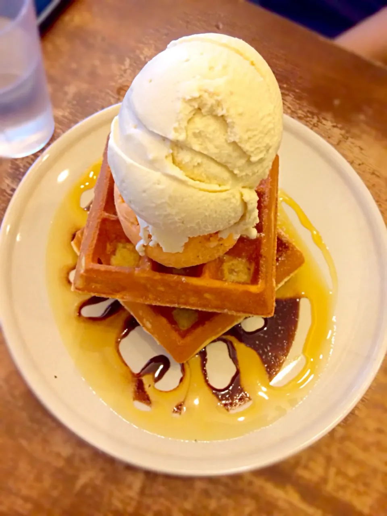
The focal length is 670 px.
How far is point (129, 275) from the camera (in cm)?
30.2
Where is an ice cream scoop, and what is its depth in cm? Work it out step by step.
Position in the image: (196, 141)
Edge pixels: (165, 250), (227, 35)
Apparent size = sqrt((227 - 165)^2 + (250 - 35)^2) = 224 px
Actual size ≈ 8.5 cm
Distance = focal length * actual size / apparent size = 670 * 8.5 / 224 = 25.4 cm
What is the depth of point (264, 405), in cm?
31.5
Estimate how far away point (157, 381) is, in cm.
32.1
